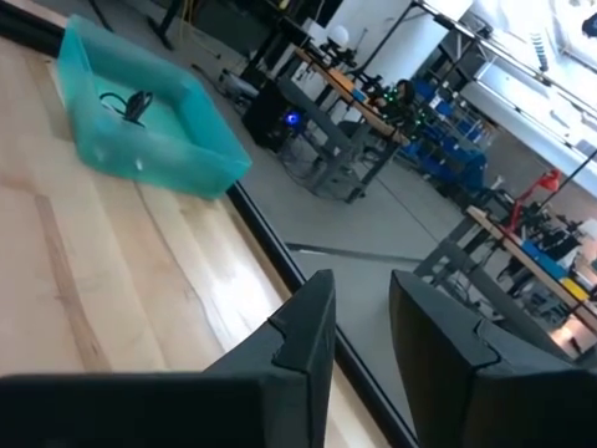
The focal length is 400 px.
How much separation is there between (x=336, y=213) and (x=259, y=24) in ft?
8.109

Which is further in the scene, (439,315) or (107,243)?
(107,243)

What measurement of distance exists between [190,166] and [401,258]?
126.96 inches

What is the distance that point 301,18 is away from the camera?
3899 mm

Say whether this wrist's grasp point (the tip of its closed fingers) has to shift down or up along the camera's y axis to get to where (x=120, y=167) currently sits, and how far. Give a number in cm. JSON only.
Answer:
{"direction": "up", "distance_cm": 7.7}

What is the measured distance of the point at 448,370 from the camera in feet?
0.227

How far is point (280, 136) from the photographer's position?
3.575 meters

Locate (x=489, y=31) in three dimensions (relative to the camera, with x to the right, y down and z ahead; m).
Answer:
(2.269, -2.283, 4.597)

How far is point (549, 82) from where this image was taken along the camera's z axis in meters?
4.275

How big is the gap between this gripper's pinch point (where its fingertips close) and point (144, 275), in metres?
0.290

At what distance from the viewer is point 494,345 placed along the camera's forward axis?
0.213 ft

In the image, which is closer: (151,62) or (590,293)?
(151,62)

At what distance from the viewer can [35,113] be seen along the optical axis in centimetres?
43.6

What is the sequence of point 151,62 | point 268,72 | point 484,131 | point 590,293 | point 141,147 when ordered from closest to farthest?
1. point 141,147
2. point 151,62
3. point 590,293
4. point 268,72
5. point 484,131

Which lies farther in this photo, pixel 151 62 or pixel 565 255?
pixel 565 255

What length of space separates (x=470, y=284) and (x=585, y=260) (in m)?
0.970

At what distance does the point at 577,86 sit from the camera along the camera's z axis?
4098 millimetres

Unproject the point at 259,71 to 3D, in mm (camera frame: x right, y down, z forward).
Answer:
(-383, -1527, 4087)

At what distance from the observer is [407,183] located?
4984 mm

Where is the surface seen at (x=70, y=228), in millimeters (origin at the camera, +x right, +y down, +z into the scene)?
(-186, 4, 346)

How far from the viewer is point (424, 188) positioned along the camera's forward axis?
16.196ft

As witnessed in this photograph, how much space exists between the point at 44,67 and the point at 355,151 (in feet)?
9.711

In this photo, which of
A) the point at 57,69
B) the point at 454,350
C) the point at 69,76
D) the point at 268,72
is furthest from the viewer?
the point at 268,72

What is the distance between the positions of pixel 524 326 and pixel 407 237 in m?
1.876

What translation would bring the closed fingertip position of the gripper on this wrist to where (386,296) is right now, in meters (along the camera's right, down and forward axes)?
(0.584, 0.479, 2.631)

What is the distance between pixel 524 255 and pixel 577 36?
3040mm

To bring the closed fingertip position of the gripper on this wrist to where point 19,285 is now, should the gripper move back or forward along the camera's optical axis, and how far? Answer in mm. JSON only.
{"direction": "forward", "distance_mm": 172}
